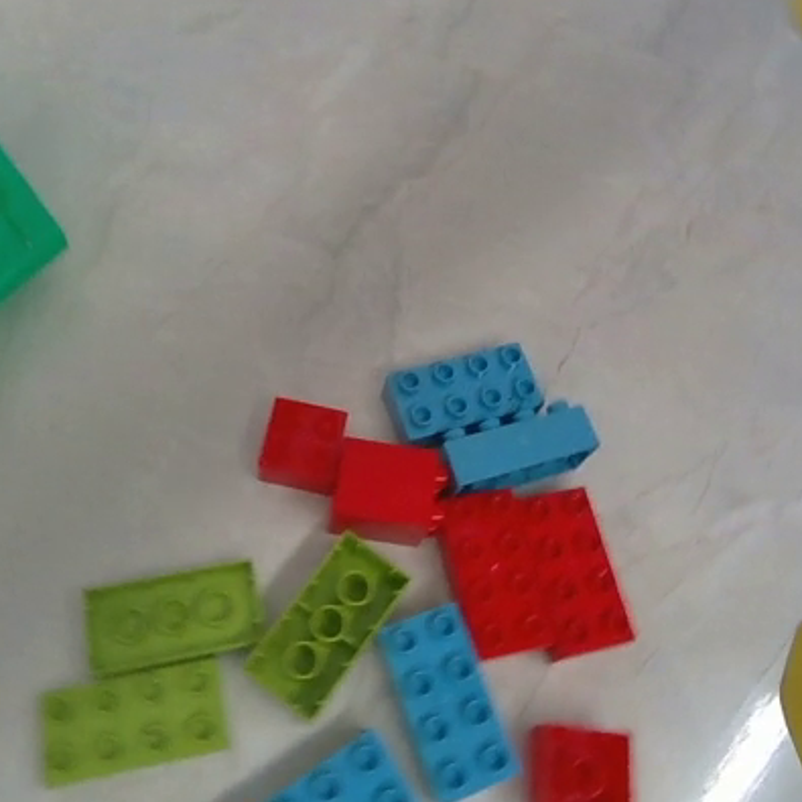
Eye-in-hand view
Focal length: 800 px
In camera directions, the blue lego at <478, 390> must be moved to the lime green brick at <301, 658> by 7 cm to the left, 10 cm down and 5 cm back.
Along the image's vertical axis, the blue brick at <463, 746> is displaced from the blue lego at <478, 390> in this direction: down.
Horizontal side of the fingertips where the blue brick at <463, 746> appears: right
